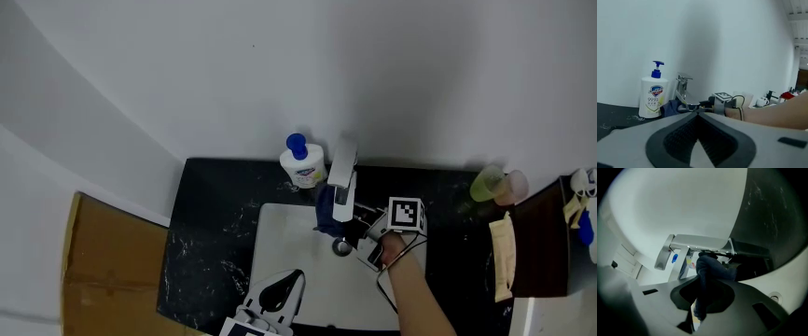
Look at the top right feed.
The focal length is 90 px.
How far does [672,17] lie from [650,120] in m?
0.41

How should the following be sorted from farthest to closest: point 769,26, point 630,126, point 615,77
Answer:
point 769,26 > point 615,77 > point 630,126

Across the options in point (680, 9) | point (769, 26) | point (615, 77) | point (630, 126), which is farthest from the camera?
point (769, 26)

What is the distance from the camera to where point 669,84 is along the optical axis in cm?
38.2

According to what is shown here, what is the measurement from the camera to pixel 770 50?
90.0 cm

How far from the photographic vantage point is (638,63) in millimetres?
290

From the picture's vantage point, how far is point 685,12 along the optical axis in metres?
0.32

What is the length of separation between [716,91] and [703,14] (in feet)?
1.42

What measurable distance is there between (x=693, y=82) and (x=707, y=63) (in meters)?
0.12

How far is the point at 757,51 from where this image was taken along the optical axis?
72.4 cm

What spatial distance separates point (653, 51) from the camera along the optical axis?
1.004 ft

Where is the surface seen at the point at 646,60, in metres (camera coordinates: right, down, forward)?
(-0.216, -0.085, 0.301)

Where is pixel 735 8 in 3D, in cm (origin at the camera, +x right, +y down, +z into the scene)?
(23.2, -48.8, 45.8)

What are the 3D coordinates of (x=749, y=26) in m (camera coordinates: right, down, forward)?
(0.376, -0.431, 0.577)

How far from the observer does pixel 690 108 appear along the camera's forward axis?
9.69 inches

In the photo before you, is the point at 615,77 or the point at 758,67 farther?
the point at 758,67

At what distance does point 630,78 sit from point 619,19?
0.753 feet

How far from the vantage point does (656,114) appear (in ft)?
0.97

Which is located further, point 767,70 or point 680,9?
point 767,70

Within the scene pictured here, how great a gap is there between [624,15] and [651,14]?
105 mm

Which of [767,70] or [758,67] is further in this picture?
[767,70]

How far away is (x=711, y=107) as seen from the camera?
0.29 m

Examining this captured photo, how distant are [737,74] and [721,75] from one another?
0.535 ft
